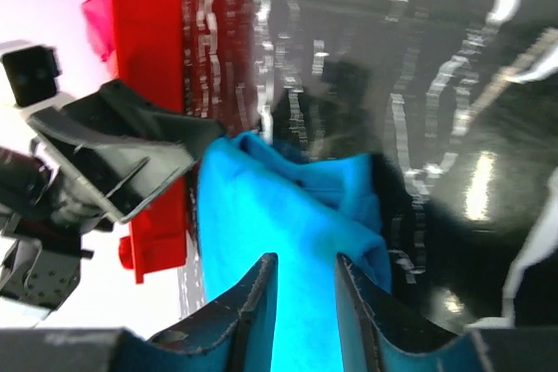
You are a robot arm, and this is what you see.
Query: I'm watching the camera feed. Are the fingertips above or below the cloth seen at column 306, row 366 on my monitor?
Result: above
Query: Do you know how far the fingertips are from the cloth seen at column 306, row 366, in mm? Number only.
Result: 67
